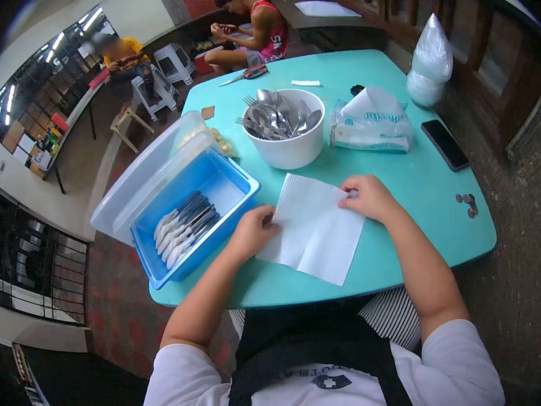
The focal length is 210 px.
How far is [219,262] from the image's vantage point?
0.341m

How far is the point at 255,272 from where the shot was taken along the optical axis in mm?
398

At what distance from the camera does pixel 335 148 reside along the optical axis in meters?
0.490

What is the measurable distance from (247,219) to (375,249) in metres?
0.256

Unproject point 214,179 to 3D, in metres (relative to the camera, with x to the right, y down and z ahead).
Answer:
(-0.147, -0.061, 0.531)

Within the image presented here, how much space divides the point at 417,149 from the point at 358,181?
0.800 feet

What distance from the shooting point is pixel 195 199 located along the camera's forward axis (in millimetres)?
515

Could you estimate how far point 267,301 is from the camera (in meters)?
0.371

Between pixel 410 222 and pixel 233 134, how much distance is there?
53.0cm

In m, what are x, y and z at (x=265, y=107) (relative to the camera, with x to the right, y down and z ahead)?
(-0.014, -0.219, 0.442)

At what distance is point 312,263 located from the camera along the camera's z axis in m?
0.379

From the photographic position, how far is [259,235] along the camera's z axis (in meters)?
0.376

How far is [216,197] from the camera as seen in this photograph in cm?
51.2

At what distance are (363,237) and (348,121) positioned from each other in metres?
0.246

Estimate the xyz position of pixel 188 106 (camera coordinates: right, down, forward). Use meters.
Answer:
(-0.339, -0.396, 0.742)

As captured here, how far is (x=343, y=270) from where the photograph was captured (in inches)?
14.05

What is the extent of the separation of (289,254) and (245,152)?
0.318m
